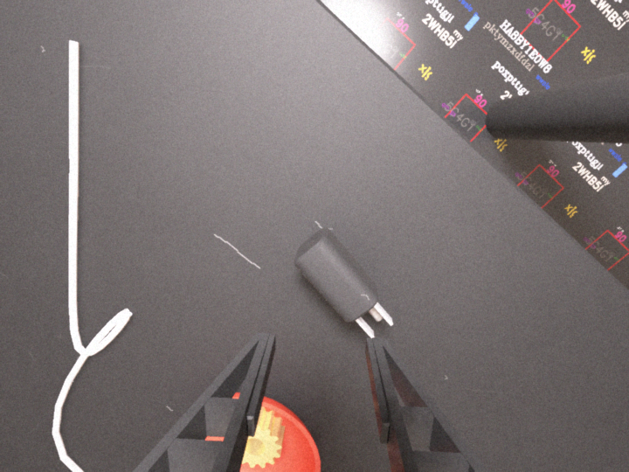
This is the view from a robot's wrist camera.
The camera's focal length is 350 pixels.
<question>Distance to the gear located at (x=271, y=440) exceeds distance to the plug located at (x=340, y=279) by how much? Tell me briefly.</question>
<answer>4.4 cm farther.</answer>
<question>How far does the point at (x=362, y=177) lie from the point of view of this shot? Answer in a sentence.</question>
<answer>The camera is 19.2 cm from the point at (x=362, y=177).</answer>
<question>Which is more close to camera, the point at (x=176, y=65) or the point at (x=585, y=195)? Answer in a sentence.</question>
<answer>The point at (x=176, y=65) is the nearer one.</answer>
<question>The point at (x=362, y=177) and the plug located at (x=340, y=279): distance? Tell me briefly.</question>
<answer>Approximately 5.7 cm.</answer>
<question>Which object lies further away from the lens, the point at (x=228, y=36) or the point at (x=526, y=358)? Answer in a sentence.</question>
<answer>The point at (x=526, y=358) is more distant.</answer>
